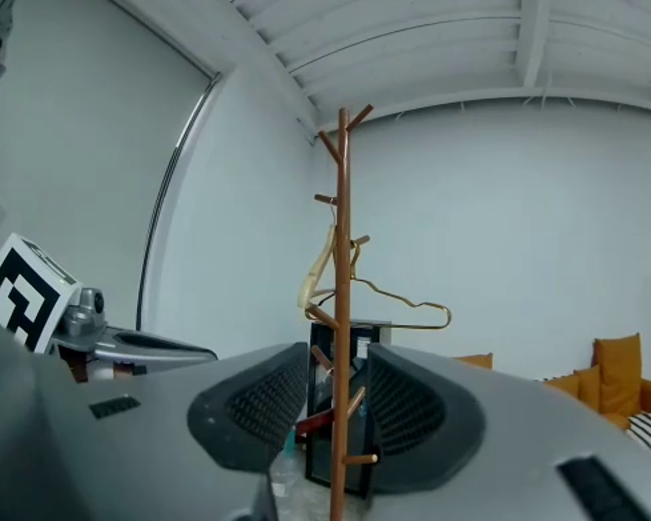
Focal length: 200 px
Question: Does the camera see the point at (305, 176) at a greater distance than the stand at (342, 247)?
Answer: yes

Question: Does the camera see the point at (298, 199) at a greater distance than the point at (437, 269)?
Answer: yes

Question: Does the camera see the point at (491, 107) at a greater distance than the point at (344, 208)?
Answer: yes

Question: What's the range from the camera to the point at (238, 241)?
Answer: ~1080 millimetres

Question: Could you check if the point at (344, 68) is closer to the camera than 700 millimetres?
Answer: no

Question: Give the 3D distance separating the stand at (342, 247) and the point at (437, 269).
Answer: ~1032 millimetres

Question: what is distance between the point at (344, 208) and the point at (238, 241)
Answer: ~823 millimetres

